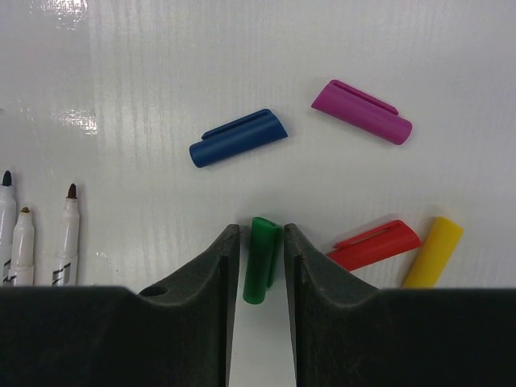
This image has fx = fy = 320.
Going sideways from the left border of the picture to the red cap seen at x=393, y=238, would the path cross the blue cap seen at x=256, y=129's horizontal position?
yes
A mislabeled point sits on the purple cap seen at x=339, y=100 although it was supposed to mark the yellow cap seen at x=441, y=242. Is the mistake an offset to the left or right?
left
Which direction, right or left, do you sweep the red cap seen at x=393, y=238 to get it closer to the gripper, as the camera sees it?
left
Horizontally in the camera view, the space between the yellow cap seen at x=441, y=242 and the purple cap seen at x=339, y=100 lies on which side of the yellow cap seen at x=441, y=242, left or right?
left
